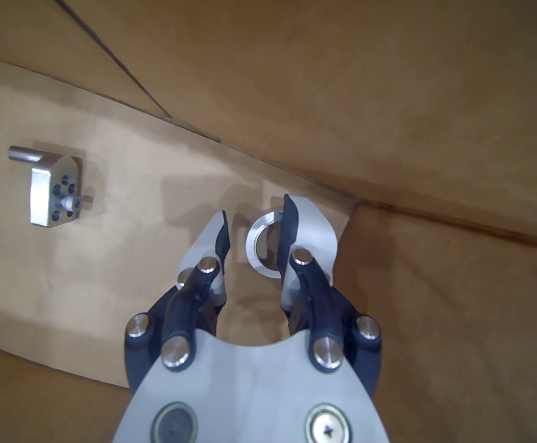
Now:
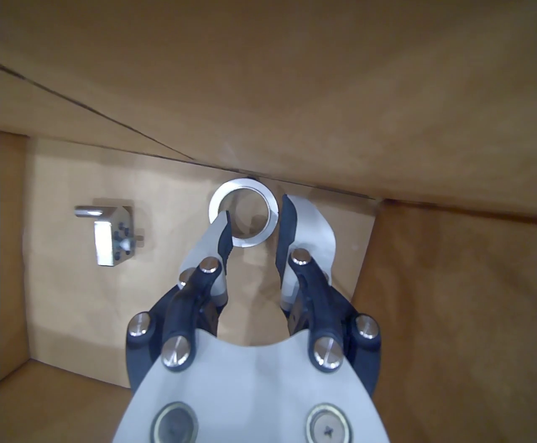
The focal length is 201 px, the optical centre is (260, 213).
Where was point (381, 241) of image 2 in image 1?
[353, 241]
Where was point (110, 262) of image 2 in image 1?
[45, 222]
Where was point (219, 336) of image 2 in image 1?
hidden
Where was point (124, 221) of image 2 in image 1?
[70, 174]
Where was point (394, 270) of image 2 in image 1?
[362, 271]
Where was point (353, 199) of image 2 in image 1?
[334, 195]
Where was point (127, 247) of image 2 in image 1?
[70, 207]
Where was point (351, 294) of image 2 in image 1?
hidden
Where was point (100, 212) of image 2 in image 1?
[38, 158]
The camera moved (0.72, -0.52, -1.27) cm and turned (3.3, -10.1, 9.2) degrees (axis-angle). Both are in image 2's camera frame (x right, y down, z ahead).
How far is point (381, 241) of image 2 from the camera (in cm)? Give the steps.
In image 1: (353, 241)
Lens distortion: too large to triangulate
Estimated depth ≈ 14.3 cm
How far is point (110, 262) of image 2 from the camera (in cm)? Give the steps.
In image 1: (45, 222)
Lens distortion: too large to triangulate
Estimated depth ≈ 14.0 cm
